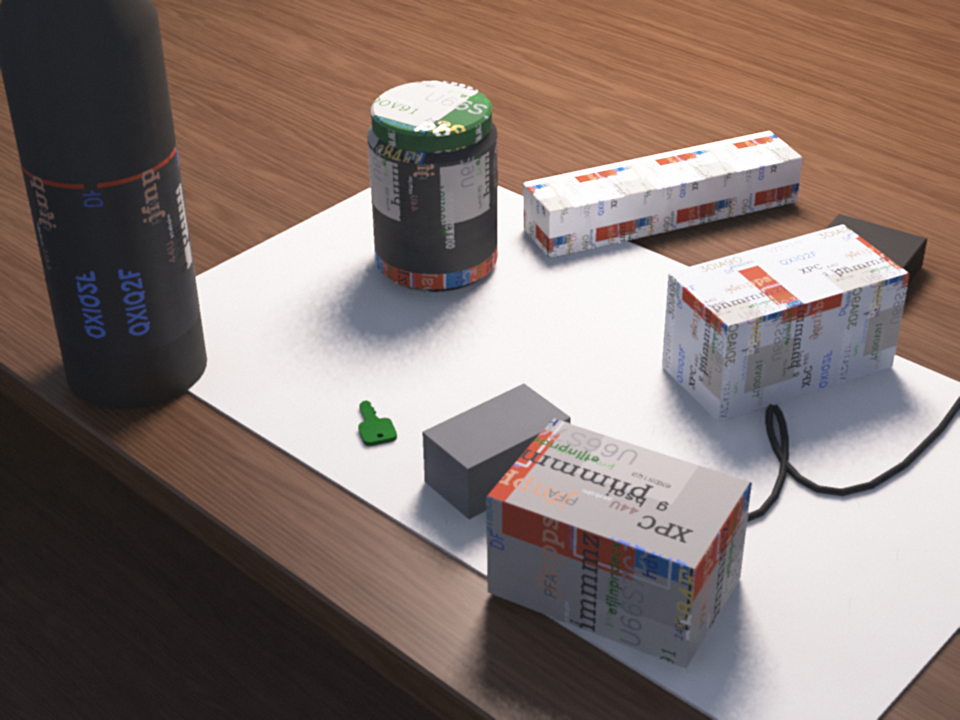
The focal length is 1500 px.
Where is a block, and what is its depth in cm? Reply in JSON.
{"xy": [483, 445], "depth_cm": 82.4}
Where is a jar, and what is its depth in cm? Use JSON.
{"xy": [434, 185], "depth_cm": 96.4}
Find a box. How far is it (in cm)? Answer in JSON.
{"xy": [782, 321], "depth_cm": 87.4}
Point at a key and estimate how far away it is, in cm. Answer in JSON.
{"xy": [375, 427], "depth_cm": 89.1}
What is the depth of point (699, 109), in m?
1.246
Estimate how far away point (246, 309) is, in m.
1.004
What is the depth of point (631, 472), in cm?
75.6
